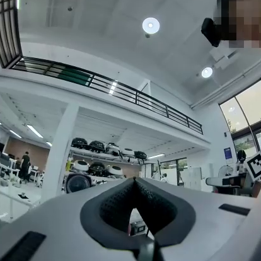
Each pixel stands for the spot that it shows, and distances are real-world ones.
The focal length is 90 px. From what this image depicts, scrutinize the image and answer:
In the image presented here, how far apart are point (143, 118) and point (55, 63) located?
3009 mm

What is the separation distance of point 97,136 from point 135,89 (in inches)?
91.10

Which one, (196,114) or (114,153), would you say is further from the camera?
(196,114)

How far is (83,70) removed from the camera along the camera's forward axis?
2335 millimetres

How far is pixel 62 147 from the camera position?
4.470 ft

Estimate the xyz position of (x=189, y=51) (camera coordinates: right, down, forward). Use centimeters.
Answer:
(258.1, -353.6, 310.9)

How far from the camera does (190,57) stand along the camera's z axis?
3318 mm

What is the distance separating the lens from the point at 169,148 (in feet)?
15.22

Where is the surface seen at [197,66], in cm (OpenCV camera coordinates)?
(325.3, -318.7, 362.0)

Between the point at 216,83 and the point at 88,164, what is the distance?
21.508 ft

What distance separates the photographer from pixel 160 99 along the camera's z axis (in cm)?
379.2

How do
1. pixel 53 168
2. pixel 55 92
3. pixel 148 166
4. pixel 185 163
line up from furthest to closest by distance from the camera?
pixel 148 166 > pixel 185 163 > pixel 55 92 > pixel 53 168

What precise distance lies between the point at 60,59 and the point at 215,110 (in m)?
8.51

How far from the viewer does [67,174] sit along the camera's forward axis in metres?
1.32

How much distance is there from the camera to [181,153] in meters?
5.12

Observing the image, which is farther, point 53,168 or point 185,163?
point 185,163

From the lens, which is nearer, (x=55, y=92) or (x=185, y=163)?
(x=55, y=92)

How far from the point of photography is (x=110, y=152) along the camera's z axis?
1806 millimetres

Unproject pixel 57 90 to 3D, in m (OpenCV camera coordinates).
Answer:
(-1.500, -0.828, 1.625)

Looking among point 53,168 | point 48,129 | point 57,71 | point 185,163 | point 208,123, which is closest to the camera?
point 53,168

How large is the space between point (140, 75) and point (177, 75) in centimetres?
205.2

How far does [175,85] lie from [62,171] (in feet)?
18.03

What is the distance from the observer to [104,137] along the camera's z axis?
3.82 m
